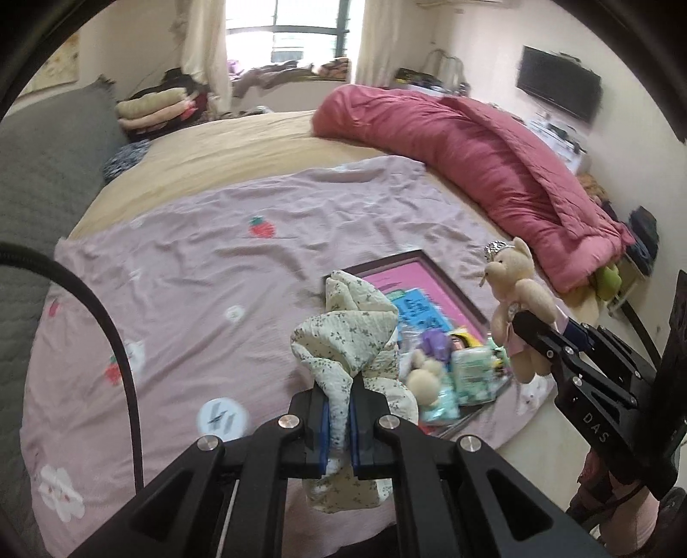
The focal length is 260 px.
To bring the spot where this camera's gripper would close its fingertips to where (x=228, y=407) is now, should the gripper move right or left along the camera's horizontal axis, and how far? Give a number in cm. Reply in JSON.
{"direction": "left", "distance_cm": 15.1}

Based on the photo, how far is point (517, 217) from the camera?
587 mm

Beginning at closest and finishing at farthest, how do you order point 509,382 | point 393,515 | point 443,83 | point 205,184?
point 393,515
point 509,382
point 205,184
point 443,83

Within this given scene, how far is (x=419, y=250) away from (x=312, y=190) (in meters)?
0.34

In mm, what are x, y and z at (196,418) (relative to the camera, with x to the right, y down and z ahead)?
(-194, 162, 292)

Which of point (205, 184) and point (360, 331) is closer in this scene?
point (360, 331)

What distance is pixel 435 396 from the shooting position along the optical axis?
11.61 inches

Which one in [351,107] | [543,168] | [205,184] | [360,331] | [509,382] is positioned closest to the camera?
[360,331]

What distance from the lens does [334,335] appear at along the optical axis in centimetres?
10.5

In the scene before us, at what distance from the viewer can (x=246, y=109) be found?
2.10 m

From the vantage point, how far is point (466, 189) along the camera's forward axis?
30.24 inches

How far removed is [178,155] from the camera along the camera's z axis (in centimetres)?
89.2

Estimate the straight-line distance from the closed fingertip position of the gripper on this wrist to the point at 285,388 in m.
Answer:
0.24

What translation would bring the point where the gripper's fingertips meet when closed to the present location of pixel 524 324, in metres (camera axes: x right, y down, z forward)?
(0.127, -0.017, 0.018)

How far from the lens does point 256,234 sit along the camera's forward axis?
1.763ft

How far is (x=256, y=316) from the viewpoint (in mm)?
412

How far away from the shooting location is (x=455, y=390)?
12.61 inches

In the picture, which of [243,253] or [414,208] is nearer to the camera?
[243,253]

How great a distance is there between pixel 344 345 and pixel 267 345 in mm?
302

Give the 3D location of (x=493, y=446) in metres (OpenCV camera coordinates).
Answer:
(0.232, 0.223, 0.302)

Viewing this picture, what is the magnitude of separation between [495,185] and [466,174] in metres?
0.12

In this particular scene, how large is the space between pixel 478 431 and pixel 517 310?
243 millimetres

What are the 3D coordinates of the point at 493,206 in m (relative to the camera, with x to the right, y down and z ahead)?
(0.470, -0.283, 0.676)

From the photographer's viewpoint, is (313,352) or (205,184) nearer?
(313,352)

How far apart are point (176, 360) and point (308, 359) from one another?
333 mm

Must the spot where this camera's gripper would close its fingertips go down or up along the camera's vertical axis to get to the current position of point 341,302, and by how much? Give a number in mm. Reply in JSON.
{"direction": "up", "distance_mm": 33}

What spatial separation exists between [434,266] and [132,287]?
2.024ft
